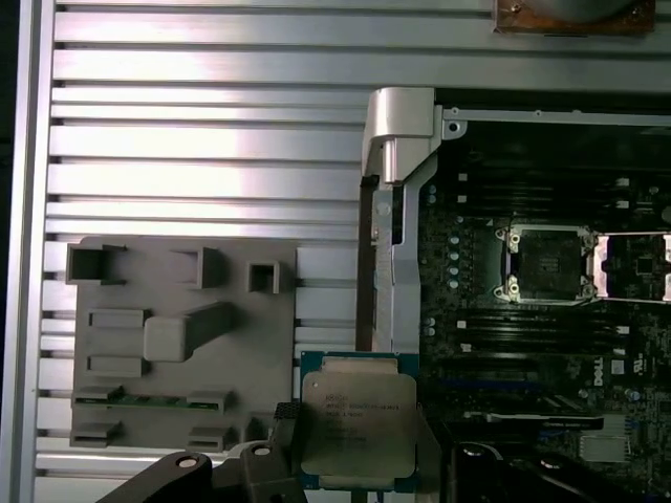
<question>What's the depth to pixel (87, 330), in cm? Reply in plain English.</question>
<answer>The z-distance from the camera to pixel (87, 330) is 41.2 cm.</answer>
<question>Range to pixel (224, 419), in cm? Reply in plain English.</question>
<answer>The distance from the camera to pixel (224, 419) is 40.7 cm.</answer>
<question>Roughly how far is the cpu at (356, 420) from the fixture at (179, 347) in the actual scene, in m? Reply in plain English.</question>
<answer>Measured in 3D, the distance from the cpu at (356, 420) to the fixture at (179, 347) is 0.162 m.</answer>
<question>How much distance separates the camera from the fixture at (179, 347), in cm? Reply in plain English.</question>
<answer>The camera is separated from the fixture at (179, 347) by 27.1 cm.</answer>
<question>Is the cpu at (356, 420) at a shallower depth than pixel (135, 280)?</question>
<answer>yes</answer>
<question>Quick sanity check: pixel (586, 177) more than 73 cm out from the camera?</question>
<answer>no</answer>
